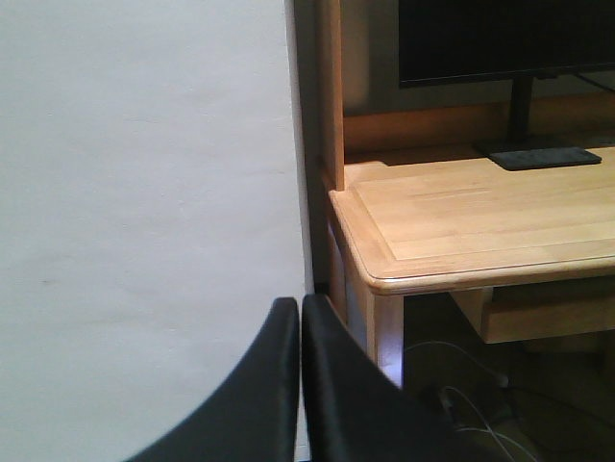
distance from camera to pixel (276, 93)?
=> It's about 28.9 in away.
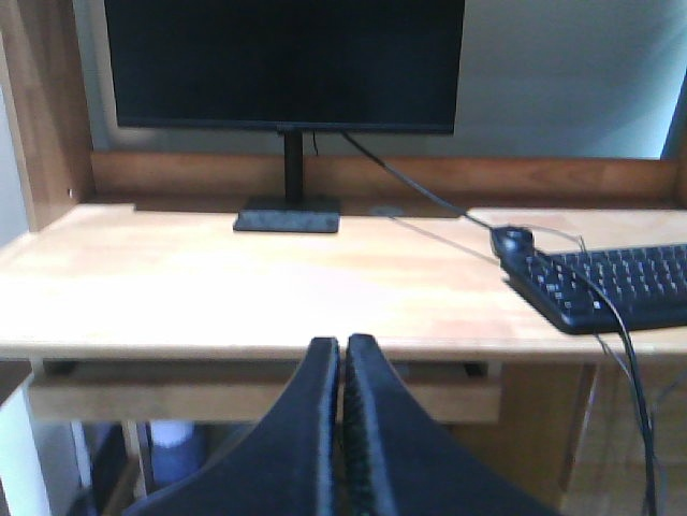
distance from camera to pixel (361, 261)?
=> It's about 29.6 in away.
